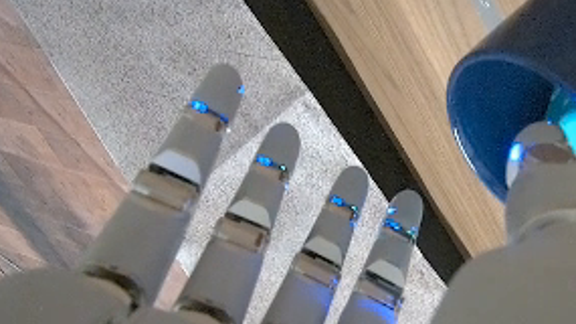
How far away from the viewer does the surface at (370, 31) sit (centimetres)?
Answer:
About 44.3 centimetres from the camera.
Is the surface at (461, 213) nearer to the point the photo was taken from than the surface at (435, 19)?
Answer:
no
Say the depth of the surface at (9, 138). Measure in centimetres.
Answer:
Looks like 43.0 centimetres.
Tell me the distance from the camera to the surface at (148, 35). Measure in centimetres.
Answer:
Somewhere near 45.1 centimetres.
